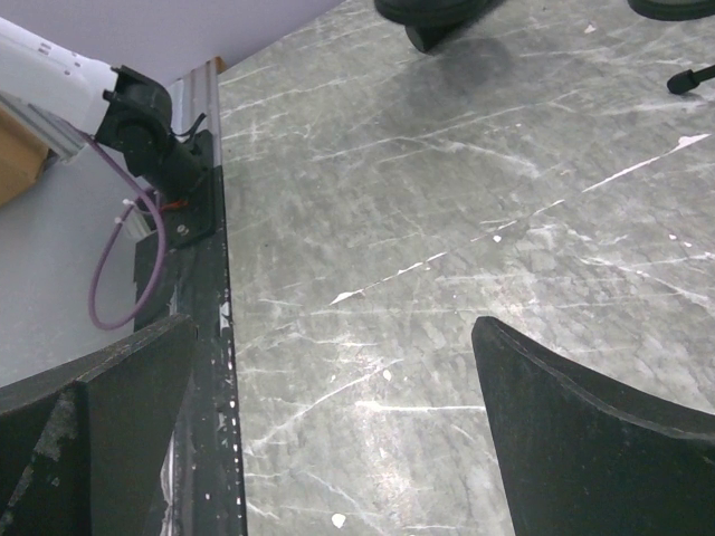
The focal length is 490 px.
As far as I can tell, the spot at (96, 489) is 9.4 cm from the camera.
Of the spot at (701, 513) and the spot at (411, 505), the more remote from the camera is the spot at (411, 505).
In camera coordinates, the spot at (674, 262) has a depth of 33.3 cm.
distance from the spot at (96, 489) to the spot at (545, 319) is roughly 31.4 cm
The spot at (130, 515) lies at roughly 10.8 cm from the camera.
